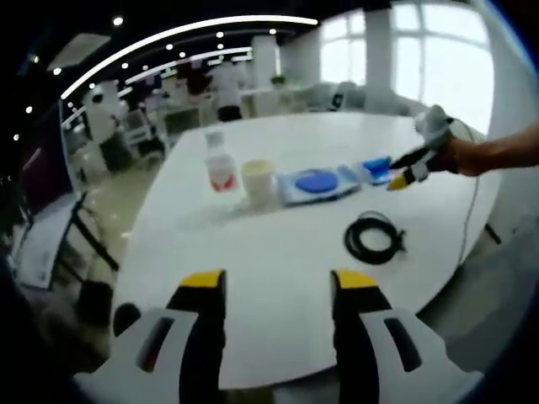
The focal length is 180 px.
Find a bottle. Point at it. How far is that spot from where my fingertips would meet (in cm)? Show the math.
Where the fingertips would meet: pixel (272, 267), depth ≈ 12.4 cm
Bottle: pixel (220, 162), depth ≈ 30.7 cm
Ahead = object depth − fingertip depth = 30.7 − 12.4 = 18.3 cm
Right of the fingertips ≈ -9.8 cm
Down from the fingertips ≈ -11.5 cm
Total distance = √(ahead² + right² + down²) = √(18.3² + (-9.8)² + (-11.5)²) = 23.7 cm
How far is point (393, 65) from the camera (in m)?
1.747
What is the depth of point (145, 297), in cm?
20.9
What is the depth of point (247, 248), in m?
0.300
